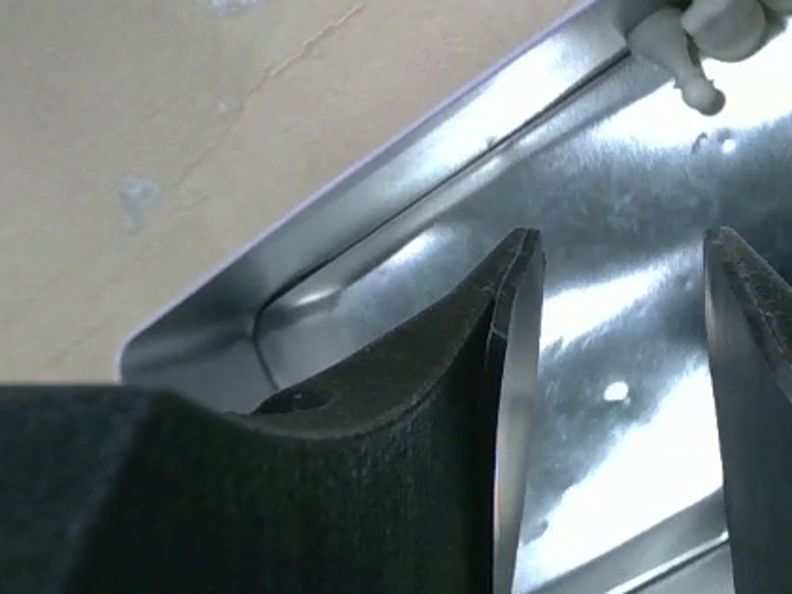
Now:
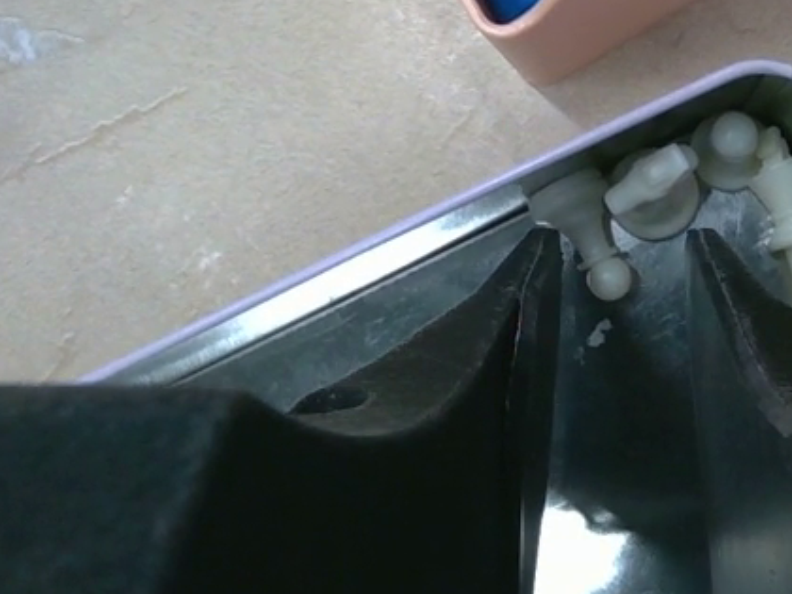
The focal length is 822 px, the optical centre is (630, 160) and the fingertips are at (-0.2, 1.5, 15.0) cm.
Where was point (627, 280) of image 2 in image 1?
[711, 94]
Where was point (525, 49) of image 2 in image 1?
out of view
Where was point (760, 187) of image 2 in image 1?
out of view
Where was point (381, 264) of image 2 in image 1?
[522, 106]
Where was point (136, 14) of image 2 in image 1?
out of view
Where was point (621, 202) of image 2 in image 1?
[693, 22]
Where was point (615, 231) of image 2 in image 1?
[702, 61]
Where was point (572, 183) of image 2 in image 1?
[655, 20]
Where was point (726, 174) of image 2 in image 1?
out of view
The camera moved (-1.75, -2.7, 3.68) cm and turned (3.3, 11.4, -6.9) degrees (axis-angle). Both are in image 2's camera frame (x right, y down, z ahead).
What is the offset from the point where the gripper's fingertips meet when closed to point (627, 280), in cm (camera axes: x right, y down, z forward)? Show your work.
In image 1: (711, 94)
Lens distortion: small
With the camera's turn undone = (711, 94) rotated by (-3.3, -11.4, 6.9) degrees = (552, 142)
Disparity in y = 142 - 280 = -138 px
Pixels from centre = 142 - 160 = -18 px
Depth = (focal length · move down - pixels from centre · move ahead) / disparity = (822 · (-2.7) - (-18) · 3.68) / (-138) = (-2219.4 - (-66.24)) / (-138) = -2153.16 / (-138) = 15.6 cm
Right of the camera = (x - centre x) · depth / focal length = (627 - 630) · 15.6 / 822 = -0.1 cm
Down from the camera = (y - centre y) · depth / focal length = (280 - 160) · 15.6 / 822 = 2.3 cm
Offset = (right, down, depth) - fingertips = (-0.1, 2.3, 15.6) - (-0.2, 1.5, 15.0) = (0.1, 0.8, 0.6) cm
Between the fingers? yes
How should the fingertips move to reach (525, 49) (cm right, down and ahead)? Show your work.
In image 1: out of view, so can't triangulate
Estimated depth ≈ 14.0 cm
Right of the camera = (x - centre x) · depth / focal length = (525 - 630) · 14.0 / 822 = -1.8 cm
Down from the camera = (y - centre y) · depth / focal length = (49 - 160) · 14.0 / 822 = -1.9 cm
Offset = (right, down, depth) - fingertips = (-1.8, -1.9, 14.0) - (-0.2, 1.5, 15.0) = (-1.6, -3.4, -1.0) cm
Between the fingers? no
